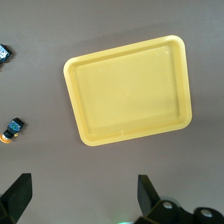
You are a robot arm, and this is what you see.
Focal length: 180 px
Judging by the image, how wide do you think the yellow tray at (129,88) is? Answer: roughly 33.6 cm
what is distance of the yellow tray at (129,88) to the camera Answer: The camera is 53.3 cm from the yellow tray at (129,88).
